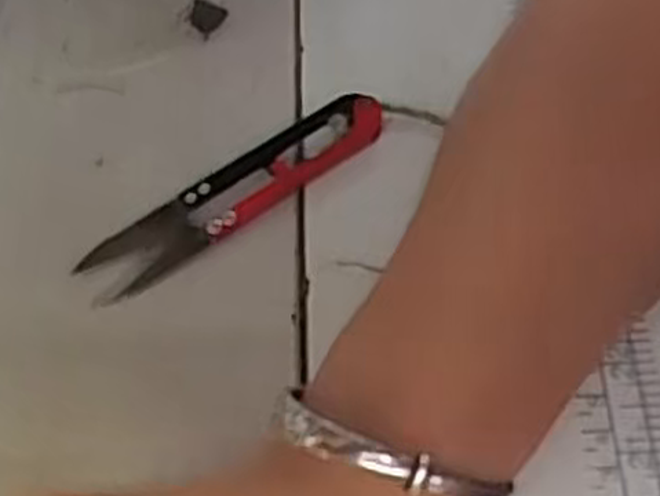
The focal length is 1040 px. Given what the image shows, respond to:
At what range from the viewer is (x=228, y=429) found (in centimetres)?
28.8

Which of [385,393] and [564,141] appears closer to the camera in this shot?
[385,393]

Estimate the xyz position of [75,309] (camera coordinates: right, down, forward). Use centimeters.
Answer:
(-7.5, 1.8, 30.6)

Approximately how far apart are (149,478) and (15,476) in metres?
0.036

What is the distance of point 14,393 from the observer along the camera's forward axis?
0.294 meters

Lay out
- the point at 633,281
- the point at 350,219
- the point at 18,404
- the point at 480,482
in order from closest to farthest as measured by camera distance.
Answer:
1. the point at 480,482
2. the point at 633,281
3. the point at 18,404
4. the point at 350,219

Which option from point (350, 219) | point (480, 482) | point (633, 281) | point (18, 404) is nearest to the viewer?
point (480, 482)

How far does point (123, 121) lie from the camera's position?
13.65 inches

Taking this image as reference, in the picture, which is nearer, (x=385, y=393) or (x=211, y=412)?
(x=385, y=393)

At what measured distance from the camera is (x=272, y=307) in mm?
304

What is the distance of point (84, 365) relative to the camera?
0.969 feet

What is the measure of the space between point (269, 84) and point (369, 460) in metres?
0.168

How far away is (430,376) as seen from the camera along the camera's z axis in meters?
0.241

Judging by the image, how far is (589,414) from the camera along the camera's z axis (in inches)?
11.18

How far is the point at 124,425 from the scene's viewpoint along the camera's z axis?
11.29 inches

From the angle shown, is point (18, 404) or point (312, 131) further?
point (312, 131)

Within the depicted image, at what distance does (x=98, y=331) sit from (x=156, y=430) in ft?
0.115

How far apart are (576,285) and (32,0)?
0.190 m

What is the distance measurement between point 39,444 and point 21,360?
2.7cm

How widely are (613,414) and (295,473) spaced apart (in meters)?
0.101

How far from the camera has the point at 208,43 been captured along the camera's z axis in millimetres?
362

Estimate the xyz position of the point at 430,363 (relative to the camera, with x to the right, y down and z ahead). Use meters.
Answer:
(0.023, 0.026, 0.245)

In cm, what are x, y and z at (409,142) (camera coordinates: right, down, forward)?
(2.6, -3.4, 34.0)
